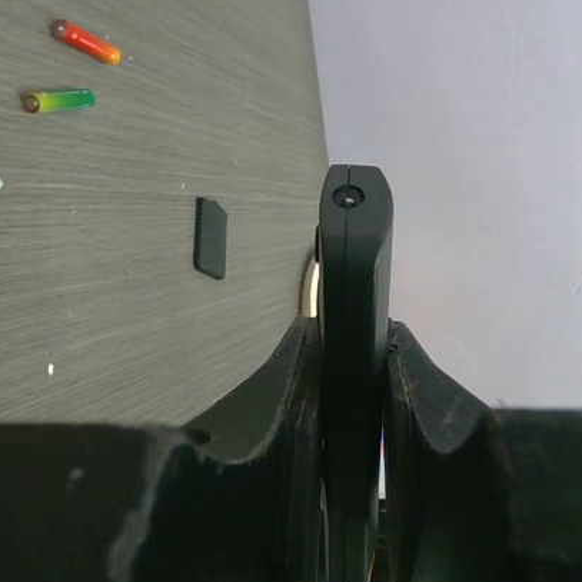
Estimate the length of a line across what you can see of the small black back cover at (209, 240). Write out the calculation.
Real span ~ 6.1 cm
Endpoints: (208, 276), (212, 199)
Apparent span = sqrt((212 - 208)**2 + (276 - 199)**2) = 77 px
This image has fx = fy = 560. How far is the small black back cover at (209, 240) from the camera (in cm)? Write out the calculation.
Distance = focal length * real span / apparent span = 560 * 6.1 / 77 = 44.4 cm
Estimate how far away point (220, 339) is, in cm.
43.2
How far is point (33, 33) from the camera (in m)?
0.284
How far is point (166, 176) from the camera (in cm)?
38.7
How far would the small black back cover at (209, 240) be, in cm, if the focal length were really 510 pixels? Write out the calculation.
Distance = focal length * real span / apparent span = 510 * 6.1 / 77 = 40.4 cm
